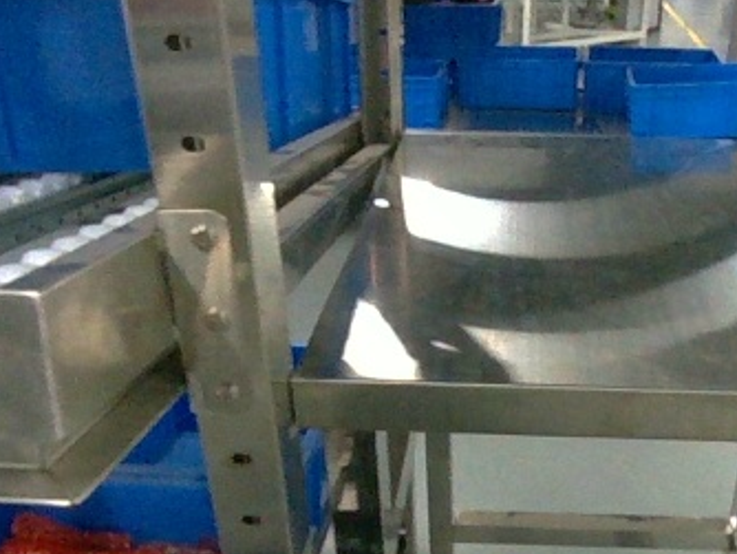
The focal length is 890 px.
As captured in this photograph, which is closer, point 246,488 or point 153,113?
point 153,113

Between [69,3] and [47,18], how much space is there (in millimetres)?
26

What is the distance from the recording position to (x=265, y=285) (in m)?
0.518

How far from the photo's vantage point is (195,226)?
49.1cm

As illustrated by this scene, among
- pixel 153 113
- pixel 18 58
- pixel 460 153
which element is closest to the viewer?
pixel 153 113

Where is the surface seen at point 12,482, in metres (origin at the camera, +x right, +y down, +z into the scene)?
(-0.159, 0.092, 0.405)

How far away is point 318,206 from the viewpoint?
73.7 cm

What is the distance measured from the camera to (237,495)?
1.864 ft

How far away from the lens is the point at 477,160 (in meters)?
1.048

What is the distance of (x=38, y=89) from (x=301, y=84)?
0.883 feet

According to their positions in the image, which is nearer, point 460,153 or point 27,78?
point 27,78

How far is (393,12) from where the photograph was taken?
1073 mm

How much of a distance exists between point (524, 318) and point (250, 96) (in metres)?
0.267

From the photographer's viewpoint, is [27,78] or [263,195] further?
[27,78]

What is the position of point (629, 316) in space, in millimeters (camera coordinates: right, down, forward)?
(193, 29, 642)

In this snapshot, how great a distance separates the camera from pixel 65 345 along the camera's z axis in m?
0.401

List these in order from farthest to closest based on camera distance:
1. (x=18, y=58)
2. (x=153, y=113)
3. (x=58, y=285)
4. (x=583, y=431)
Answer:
1. (x=18, y=58)
2. (x=583, y=431)
3. (x=153, y=113)
4. (x=58, y=285)

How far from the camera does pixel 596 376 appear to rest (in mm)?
560

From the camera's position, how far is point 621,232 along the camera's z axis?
80.7 cm

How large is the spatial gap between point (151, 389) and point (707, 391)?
33.2cm

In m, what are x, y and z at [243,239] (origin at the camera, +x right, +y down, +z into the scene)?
(-0.066, -0.019, 0.493)

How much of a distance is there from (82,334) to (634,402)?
32.5cm

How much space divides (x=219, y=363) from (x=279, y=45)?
495 millimetres
